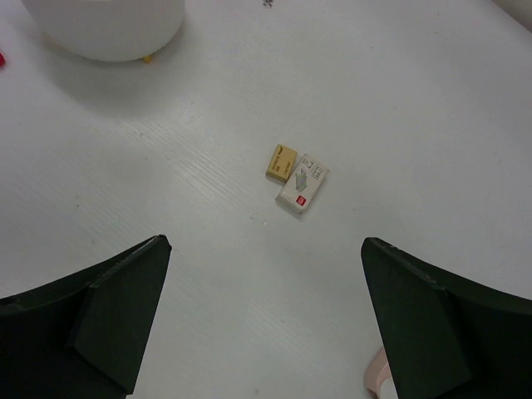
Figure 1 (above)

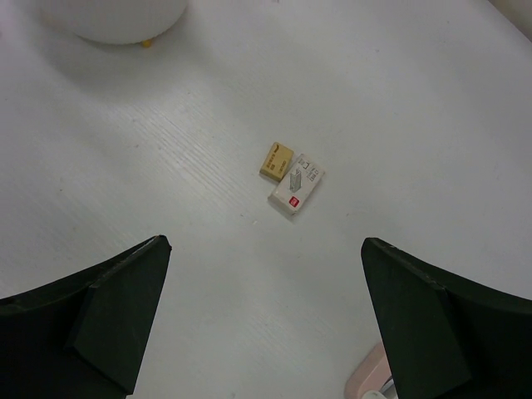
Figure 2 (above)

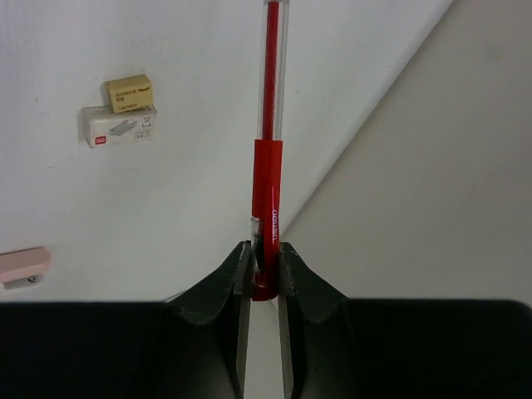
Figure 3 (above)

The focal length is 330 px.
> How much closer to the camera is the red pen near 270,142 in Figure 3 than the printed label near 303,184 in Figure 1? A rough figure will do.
203 mm
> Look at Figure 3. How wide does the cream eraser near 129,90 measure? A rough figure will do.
34 mm
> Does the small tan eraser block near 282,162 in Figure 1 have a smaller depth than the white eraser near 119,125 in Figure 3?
no
